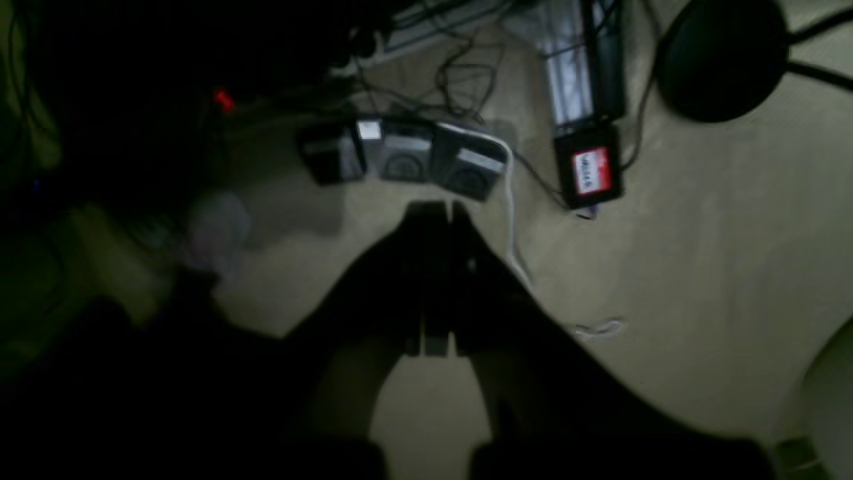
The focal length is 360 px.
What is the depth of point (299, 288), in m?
0.84
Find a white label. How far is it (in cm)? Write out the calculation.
Pixel: (472, 157)
Edge pixels: (459, 152), (502, 168)
Size in pixels = √((502 - 459)² + (168 - 152)²) = 46 px
Real size ≈ 8.6 cm
Distance = focal length · real size / size in pixels = 360 · 8.6 / 46 = 67.3 cm
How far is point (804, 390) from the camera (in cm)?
93.6
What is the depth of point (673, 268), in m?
0.78
